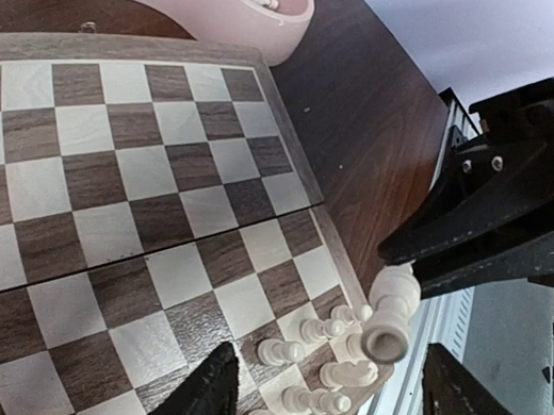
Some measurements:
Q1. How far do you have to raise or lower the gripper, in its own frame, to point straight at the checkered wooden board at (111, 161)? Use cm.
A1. It's 2.6cm up in the gripper's frame.

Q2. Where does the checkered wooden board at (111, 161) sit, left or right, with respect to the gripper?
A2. Left, judging by the image.

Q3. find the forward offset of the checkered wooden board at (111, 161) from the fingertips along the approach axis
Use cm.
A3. 9.0cm along the approach axis.

